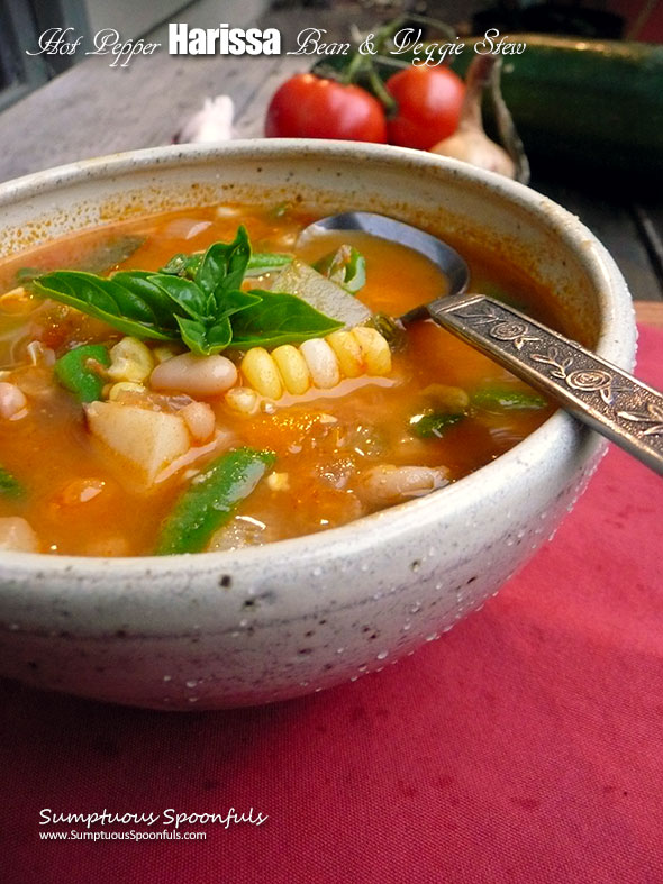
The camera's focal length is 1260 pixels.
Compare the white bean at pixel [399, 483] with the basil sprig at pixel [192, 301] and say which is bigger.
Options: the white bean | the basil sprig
the basil sprig

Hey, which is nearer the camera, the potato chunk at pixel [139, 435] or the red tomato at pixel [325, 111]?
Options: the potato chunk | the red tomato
the potato chunk

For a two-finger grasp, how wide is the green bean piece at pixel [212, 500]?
1.1 cm

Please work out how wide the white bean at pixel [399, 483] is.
0.7 cm

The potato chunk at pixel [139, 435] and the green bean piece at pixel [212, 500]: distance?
2.4 cm

